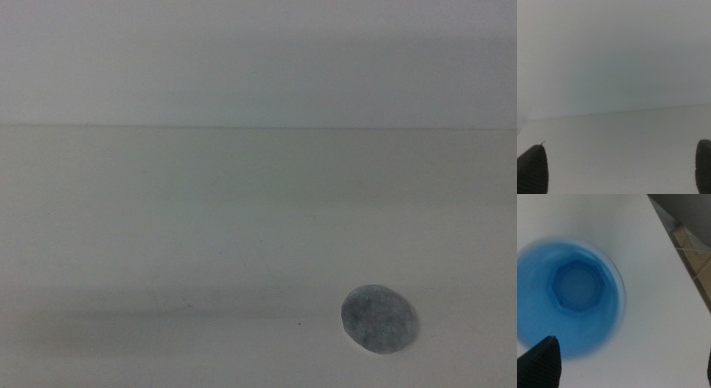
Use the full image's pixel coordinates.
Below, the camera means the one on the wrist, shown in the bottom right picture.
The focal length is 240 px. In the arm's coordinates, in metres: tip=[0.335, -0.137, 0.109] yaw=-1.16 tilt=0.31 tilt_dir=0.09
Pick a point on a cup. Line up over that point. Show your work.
Cup: pixel (564, 297)
Spot straight below the gripper: (616, 321)
Offset right in the image ≈ -0.046 m
Offset up in the image ≈ 0.022 m
Image right, in the arm's axes = (cos(yaw), sin(yaw)) = (cos(-1.16), sin(-1.16)) = (0.399, -0.917)
Image up, in the arm's axes = (-sin(yaw), cos(yaw)) = (0.917, 0.399)
Move = offset right × image right + offset up × image up = -0.046 × (0.399, -0.917) + 0.022 × (0.917, 0.399) = (0.002, 0.051) m
New position = tip + move = (0.335, -0.137) + (0.002, 0.051) = (0.337, -0.086) m
Length of the move = √(0.002² + 0.051²) = 0.051 m
Already lined up (within 0.02 m)? 0.051 ≥ 0.02, so no
